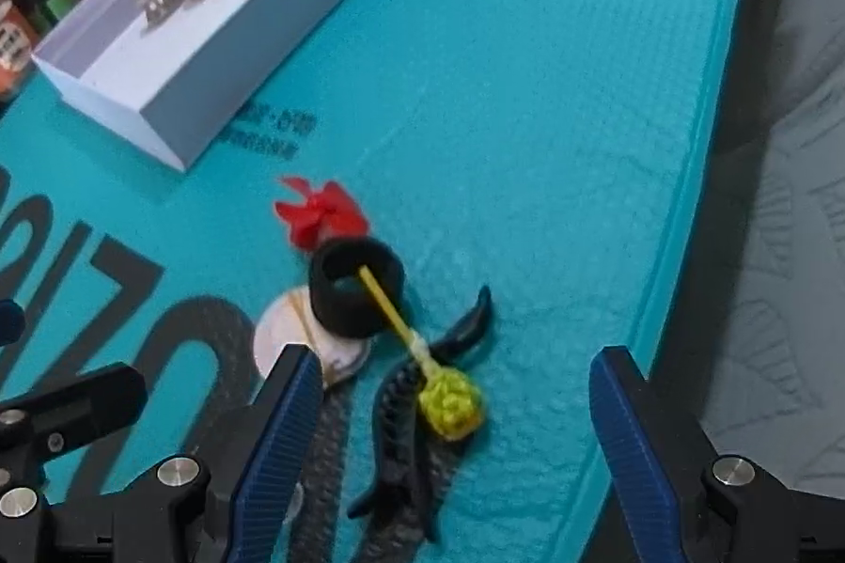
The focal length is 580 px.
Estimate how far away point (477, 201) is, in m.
0.287
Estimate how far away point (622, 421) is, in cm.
9.5
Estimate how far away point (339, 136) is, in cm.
33.2
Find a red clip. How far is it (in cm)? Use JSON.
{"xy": [324, 212], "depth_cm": 27.8}
